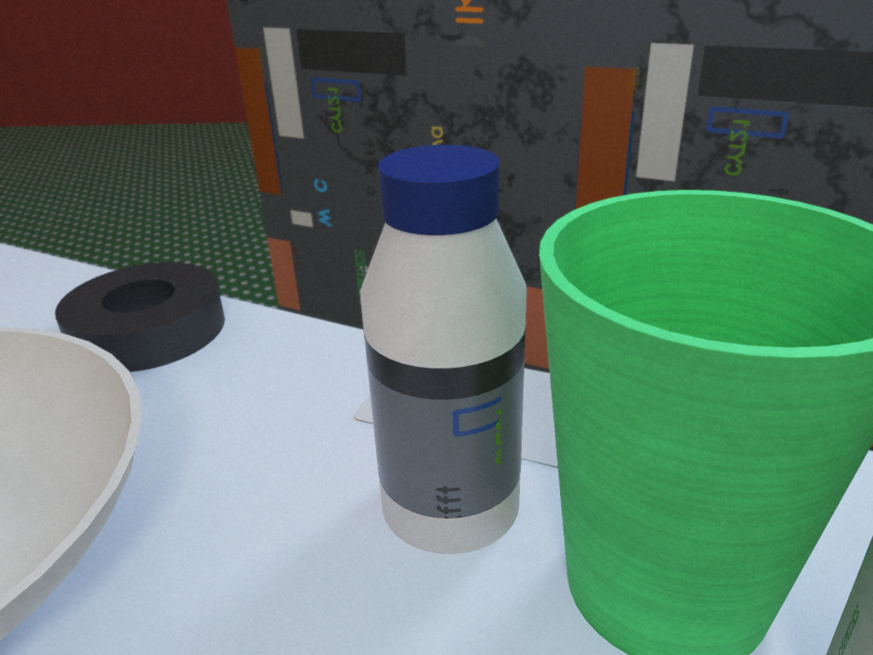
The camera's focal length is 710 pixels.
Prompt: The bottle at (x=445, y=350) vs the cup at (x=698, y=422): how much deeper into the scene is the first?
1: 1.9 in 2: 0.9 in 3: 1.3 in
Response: 1: 1.9 in

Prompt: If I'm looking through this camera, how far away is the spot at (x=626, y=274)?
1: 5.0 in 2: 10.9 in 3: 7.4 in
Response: 3: 7.4 in

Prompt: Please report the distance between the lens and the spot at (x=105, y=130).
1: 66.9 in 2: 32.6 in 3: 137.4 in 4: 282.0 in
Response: 3: 137.4 in

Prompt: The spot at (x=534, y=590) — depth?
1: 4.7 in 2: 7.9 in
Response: 2: 7.9 in

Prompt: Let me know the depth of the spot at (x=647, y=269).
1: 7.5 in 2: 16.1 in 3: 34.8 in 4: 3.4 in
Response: 1: 7.5 in

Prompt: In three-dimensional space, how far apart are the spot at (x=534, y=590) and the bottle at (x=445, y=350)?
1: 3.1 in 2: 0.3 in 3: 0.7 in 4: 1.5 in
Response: 1: 3.1 in

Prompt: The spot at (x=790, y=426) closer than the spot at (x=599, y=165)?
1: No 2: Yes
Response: 2: Yes

